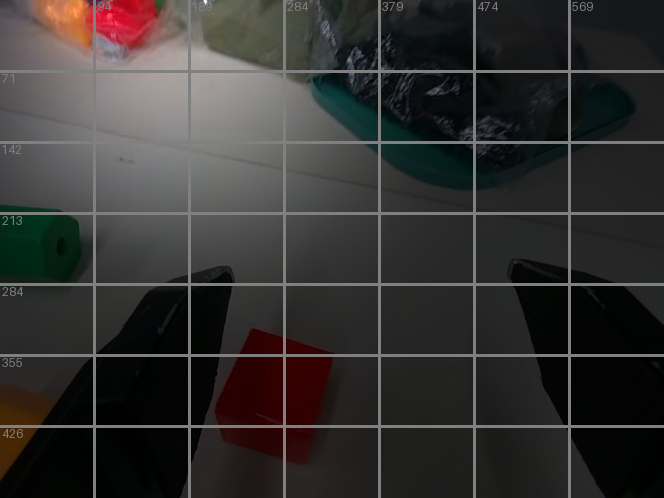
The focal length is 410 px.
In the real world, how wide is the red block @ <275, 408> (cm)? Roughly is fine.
3 centimetres
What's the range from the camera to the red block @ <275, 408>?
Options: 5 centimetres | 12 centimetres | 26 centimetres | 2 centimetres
12 centimetres
